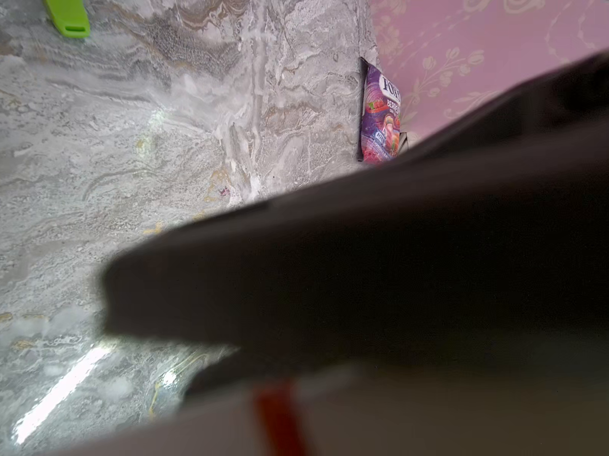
Tell me how far into the scene the point at x=311, y=16 sits, measured from the camera. Tell me briefly.
It's 32.7 centimetres away.
Compared with the point at x=85, y=330, is the green usb drive at x=68, y=18 closer to the camera?
Yes
What's the distance to the point at x=237, y=22 from the camera position? Tell me briefly.
Looks like 24.3 centimetres.
Distance, the point at x=104, y=194 to the point at x=397, y=31? Tell me briefly.
That's roughly 56.4 centimetres.
Let me know the depth of the point at x=104, y=194. Tell me briefly.
Roughly 17.2 centimetres from the viewpoint.
depth of the point at x=397, y=31
Tell me briefly.
Maybe 49.8 centimetres.
What's the distance from my viewpoint to the point at x=146, y=30? Tell me briefly.
Estimated at 18.3 centimetres.
